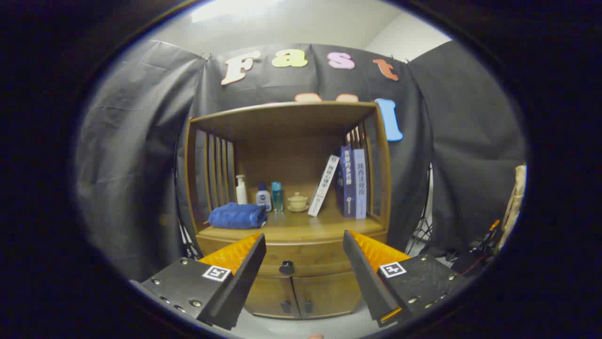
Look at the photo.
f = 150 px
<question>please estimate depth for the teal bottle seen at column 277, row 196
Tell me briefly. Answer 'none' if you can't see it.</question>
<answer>That's 628 millimetres.</answer>
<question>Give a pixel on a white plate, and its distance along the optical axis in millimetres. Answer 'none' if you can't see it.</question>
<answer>none</answer>
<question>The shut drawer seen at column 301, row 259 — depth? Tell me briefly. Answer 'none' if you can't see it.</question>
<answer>That's 340 millimetres.</answer>
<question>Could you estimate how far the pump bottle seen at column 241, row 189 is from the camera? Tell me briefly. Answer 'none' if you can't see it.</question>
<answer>621 millimetres.</answer>
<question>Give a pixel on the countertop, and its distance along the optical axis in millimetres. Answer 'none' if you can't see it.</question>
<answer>column 301, row 231, 412 millimetres</answer>
